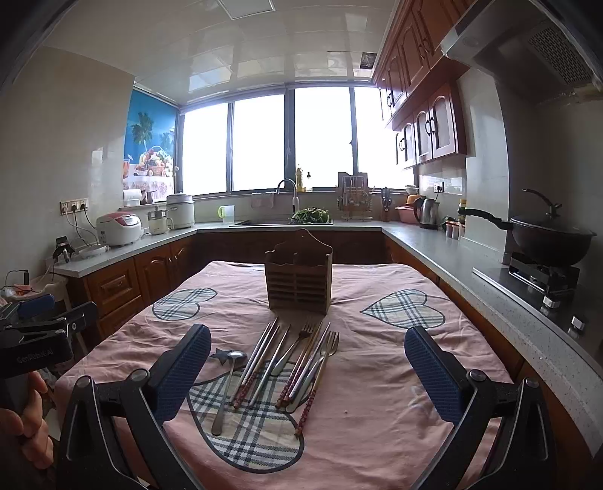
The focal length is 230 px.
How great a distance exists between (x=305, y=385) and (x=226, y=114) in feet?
8.950

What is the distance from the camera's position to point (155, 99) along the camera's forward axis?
5.308 ft

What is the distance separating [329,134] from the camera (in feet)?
6.965

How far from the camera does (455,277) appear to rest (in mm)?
556

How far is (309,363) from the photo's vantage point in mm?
348

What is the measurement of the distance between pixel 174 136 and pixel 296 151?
4.878 ft

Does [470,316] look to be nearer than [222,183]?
Yes

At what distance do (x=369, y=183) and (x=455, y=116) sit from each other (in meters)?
1.392

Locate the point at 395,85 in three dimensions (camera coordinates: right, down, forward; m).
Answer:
(0.664, -1.294, 1.283)

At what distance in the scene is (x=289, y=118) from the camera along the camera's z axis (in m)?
2.094

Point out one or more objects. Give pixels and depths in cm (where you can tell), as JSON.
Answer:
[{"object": "spoon", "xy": [218, 424], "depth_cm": 22.1}, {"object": "pink cloth-covered table", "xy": [377, 414], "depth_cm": 23.7}, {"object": "brown slatted wooden utensil holder", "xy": [298, 282], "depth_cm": 51.4}, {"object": "grey counter", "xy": [433, 241]}, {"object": "stove", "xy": [533, 273]}, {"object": "kettle", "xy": [427, 212], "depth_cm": 149.8}]

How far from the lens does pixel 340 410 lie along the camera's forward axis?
0.253 meters

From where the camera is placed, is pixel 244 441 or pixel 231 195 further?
pixel 231 195

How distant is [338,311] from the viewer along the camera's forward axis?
0.526 metres

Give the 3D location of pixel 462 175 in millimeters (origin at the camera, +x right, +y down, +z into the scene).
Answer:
(1053, -563, 1235)

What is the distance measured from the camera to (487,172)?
0.707 m

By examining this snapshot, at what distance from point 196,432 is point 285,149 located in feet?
7.839

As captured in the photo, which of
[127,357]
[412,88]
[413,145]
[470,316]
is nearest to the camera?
[127,357]
